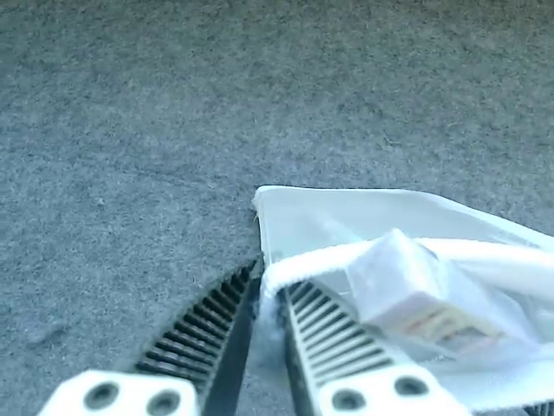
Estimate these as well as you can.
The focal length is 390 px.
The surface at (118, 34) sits 372mm from the camera.
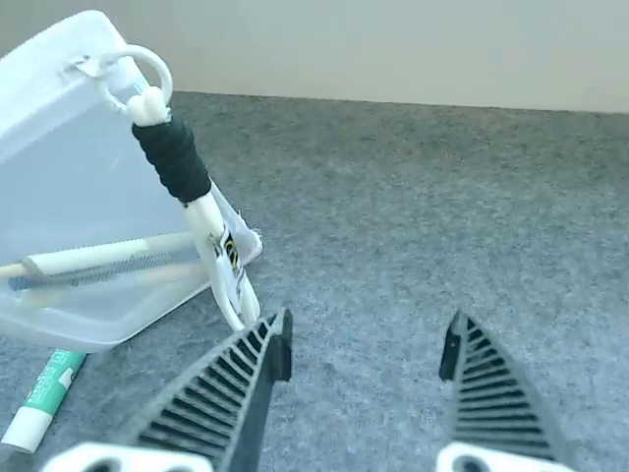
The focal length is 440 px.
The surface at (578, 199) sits 363mm from the camera.
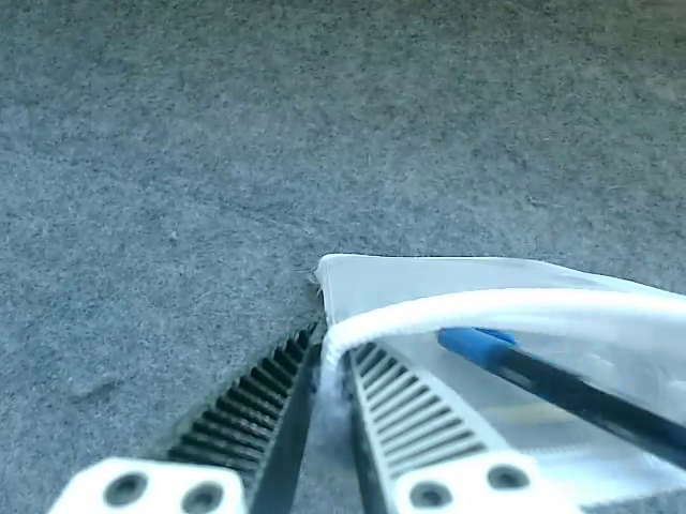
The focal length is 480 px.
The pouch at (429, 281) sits 298mm from the camera.
